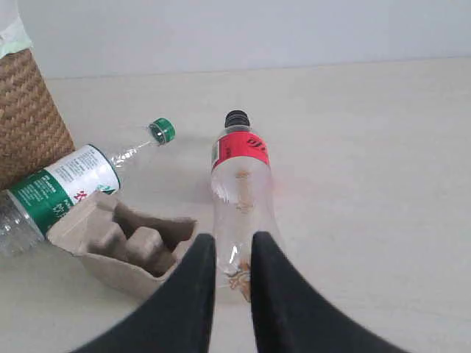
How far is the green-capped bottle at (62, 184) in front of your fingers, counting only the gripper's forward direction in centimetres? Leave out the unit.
23.3
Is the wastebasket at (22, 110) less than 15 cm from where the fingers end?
No.
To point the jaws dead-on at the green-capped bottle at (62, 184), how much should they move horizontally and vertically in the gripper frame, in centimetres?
left by 16.7, then down by 7.7
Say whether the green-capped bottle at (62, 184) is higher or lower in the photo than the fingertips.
Higher.
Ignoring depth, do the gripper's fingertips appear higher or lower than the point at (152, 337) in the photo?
Higher.
